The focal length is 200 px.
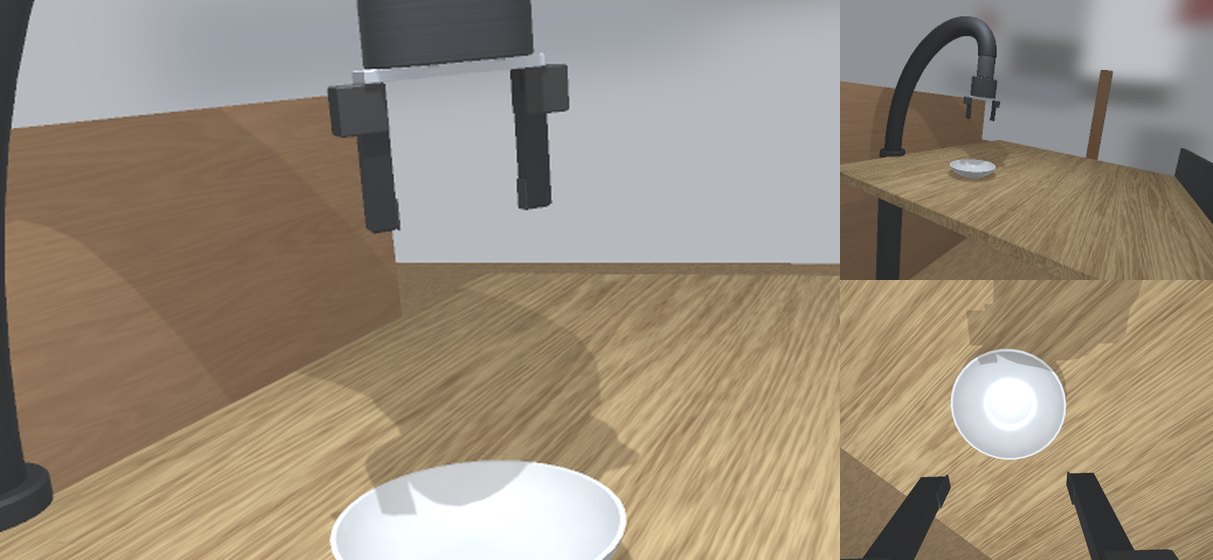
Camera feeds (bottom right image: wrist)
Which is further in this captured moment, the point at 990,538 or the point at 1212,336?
the point at 990,538

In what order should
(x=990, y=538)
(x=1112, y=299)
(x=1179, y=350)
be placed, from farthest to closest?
(x=990, y=538), (x=1179, y=350), (x=1112, y=299)

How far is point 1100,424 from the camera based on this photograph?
316 millimetres

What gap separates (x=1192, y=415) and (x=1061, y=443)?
21.3 centimetres

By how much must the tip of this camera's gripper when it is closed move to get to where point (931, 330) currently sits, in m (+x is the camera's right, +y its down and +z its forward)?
(-0.117, -0.156, 0.149)

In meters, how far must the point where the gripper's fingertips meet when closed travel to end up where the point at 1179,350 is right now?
0.310

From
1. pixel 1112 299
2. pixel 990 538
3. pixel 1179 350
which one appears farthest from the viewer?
pixel 990 538

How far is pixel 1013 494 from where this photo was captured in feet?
1.186

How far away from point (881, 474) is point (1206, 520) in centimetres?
62.1

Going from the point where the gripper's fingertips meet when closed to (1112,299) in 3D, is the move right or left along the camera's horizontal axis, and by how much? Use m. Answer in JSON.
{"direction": "right", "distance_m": 0.123}

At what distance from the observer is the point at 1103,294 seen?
0.254 metres

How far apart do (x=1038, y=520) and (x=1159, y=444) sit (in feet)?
0.850

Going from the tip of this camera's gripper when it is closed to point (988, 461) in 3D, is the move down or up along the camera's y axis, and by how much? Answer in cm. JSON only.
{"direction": "down", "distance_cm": 3.6}

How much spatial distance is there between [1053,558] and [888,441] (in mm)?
397

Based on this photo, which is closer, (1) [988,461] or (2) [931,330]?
(2) [931,330]

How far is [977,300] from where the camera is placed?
25.4 centimetres

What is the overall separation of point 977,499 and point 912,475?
0.122 m

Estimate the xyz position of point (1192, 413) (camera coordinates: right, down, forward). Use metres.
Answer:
(0.263, -0.010, 0.313)

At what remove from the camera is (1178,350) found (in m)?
0.279

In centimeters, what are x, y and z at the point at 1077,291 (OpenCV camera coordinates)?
(6.6, -16.5, 25.2)

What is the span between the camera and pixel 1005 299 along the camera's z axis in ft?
0.835

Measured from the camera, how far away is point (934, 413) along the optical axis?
30.6 cm

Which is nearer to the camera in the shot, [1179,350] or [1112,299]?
[1112,299]

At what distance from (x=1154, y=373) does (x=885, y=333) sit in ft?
1.259

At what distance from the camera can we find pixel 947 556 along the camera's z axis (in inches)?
60.80

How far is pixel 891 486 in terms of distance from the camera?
1.310 meters

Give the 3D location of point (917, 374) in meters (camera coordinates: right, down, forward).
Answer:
(-0.157, -0.066, 0.285)
